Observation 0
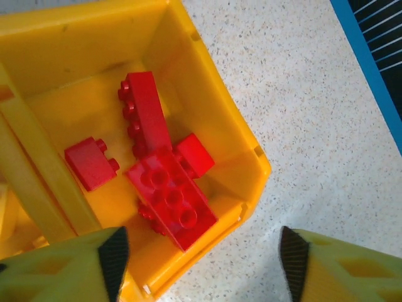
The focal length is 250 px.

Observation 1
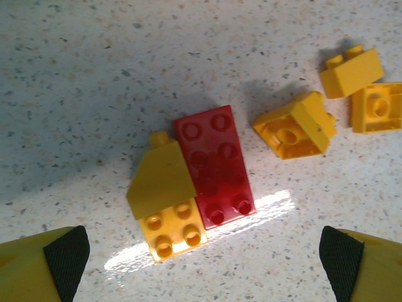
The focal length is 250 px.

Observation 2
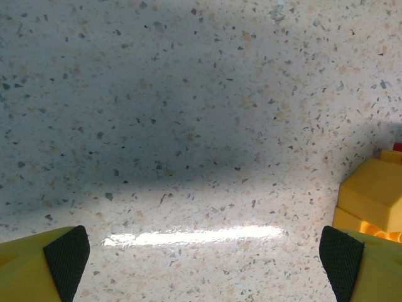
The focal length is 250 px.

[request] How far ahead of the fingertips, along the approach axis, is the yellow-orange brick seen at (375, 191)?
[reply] 3.2 cm.
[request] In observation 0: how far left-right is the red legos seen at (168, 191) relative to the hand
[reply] 2.4 cm left.
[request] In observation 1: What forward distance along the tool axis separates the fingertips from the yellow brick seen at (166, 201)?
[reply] 2.5 cm.
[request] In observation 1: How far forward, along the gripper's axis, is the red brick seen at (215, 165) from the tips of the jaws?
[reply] 4.6 cm.
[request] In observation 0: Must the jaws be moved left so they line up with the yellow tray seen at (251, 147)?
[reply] No.
